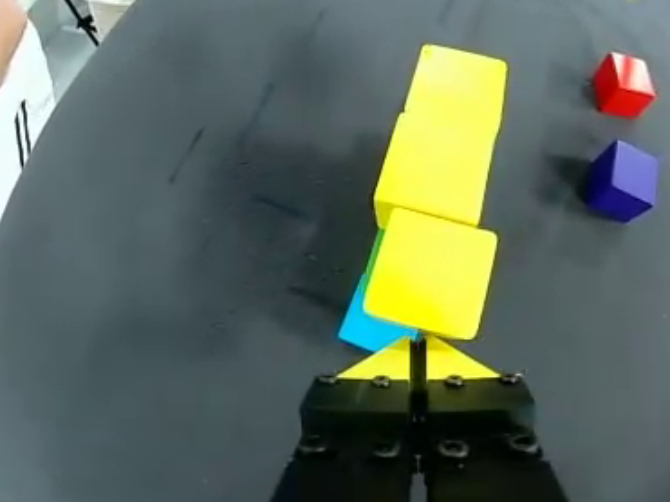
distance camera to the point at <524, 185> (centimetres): 19.0
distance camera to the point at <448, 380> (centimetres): 8.5
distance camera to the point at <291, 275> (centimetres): 20.0
